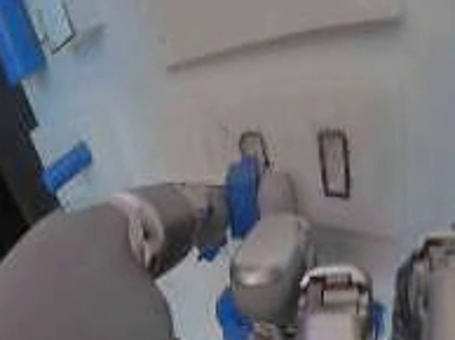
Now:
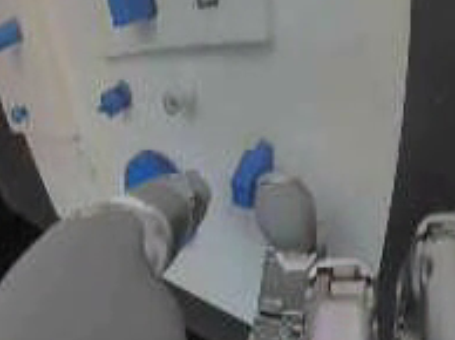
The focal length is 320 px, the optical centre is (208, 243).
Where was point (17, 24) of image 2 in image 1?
[87, 153]
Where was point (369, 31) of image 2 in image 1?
out of view
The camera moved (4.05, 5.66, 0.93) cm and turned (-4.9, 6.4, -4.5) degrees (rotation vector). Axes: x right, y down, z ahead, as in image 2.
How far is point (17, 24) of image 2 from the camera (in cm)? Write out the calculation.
In image 1: (87, 153)
Lens distortion: too large to triangulate
Depth ≈ 20.6 cm
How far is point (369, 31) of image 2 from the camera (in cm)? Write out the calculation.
In image 1: out of view, so can't triangulate
Depth ≈ 9.5 cm
